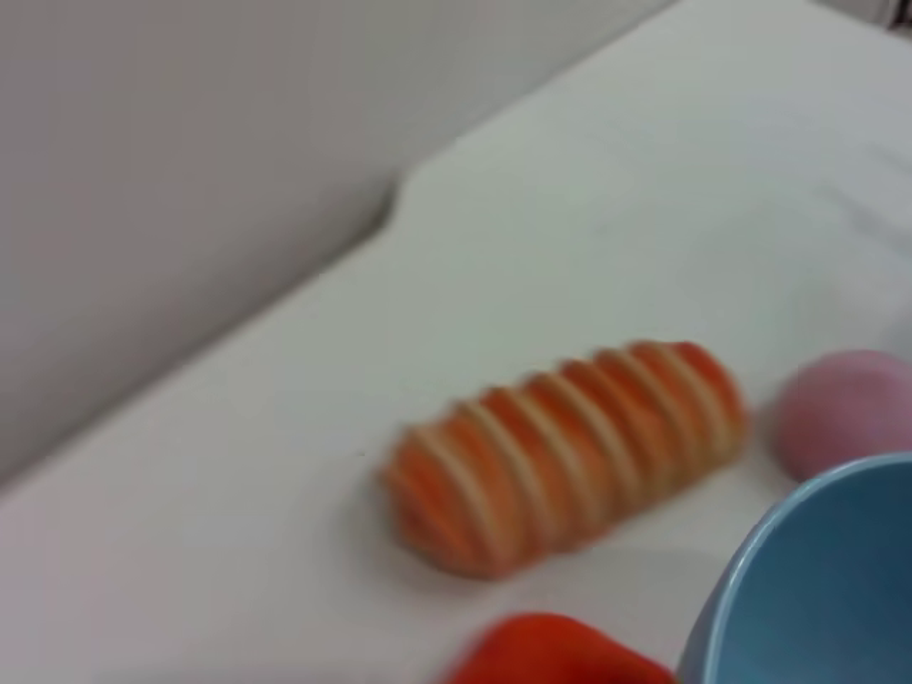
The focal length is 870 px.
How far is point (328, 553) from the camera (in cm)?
31.0
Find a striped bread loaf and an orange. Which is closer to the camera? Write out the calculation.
Striped bread loaf: pixel (565, 453), depth ≈ 30.0 cm
Orange: pixel (555, 651), depth ≈ 23.4 cm
Depths: 23.4 < 30.0
Closer to the camera: orange
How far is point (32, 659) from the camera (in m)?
0.277
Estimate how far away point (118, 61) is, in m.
0.292
